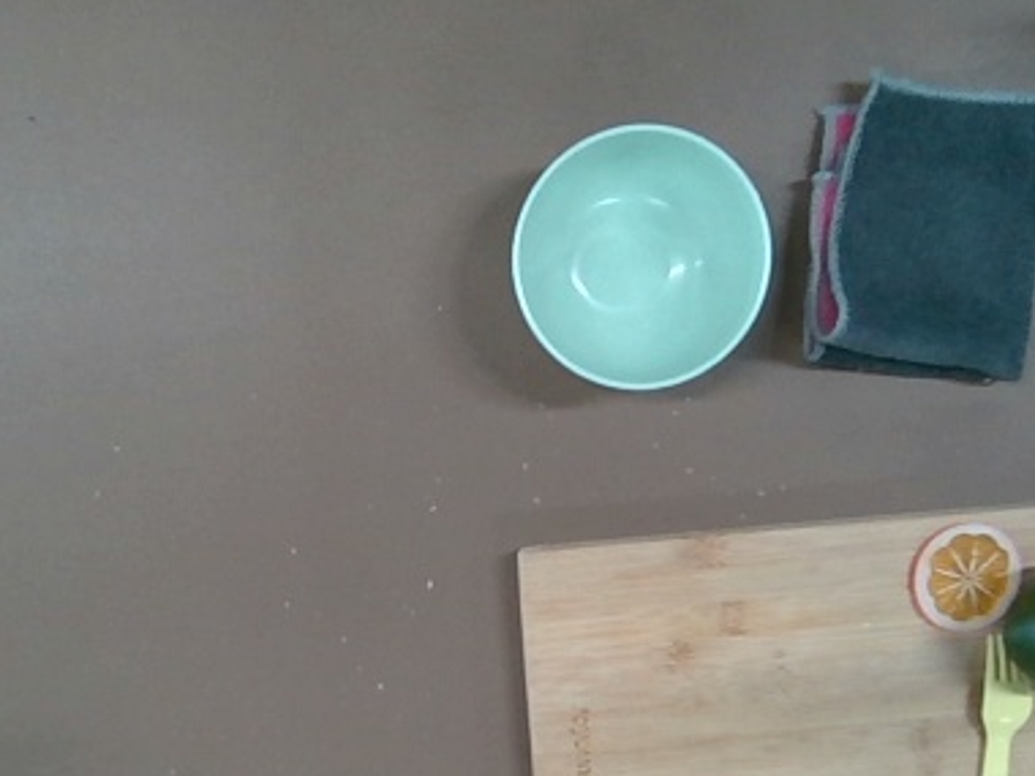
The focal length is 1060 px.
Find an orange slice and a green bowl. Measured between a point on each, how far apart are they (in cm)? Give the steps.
Orange slice: at (968, 564), depth ≈ 54.1 cm
Green bowl: at (641, 246), depth ≈ 51.7 cm
Gap across the image ≈ 23.4 cm
Depth gap = 54.1 - 51.7 = 2.4 cm
Total distance = √(gap across the image² + depth gap²) = √(23.4² + 2.4²) = 23.5 cm
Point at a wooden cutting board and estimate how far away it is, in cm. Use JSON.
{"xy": [755, 722], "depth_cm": 55.9}
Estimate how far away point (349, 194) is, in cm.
52.8
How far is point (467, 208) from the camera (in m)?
0.53
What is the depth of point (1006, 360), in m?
0.52
